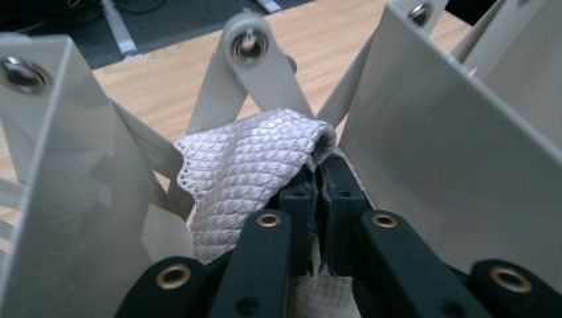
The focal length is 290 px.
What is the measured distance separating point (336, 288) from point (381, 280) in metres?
0.034

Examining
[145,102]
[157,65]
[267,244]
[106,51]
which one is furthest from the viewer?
[106,51]

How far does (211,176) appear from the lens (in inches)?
3.91

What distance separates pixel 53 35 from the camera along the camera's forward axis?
1.316m

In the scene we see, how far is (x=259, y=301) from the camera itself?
0.049 m

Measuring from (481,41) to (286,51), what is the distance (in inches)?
8.70

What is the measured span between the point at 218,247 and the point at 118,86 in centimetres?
24.5

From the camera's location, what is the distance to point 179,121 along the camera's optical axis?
9.89 inches

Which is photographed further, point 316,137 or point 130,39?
point 130,39

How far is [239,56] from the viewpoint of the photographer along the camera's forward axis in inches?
3.99

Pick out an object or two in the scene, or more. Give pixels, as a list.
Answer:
- folding rack [449, 133]

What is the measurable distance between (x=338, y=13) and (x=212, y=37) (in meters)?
0.158

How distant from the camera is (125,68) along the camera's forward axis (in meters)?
0.286

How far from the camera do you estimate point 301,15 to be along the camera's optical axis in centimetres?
35.0

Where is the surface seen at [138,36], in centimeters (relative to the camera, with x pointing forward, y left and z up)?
(132.7, 66.0, 57.0)

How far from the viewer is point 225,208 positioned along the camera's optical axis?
0.089m

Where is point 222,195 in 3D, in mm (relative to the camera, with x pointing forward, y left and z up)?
(91, 19, -12)

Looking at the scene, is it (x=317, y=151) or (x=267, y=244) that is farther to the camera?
(x=317, y=151)
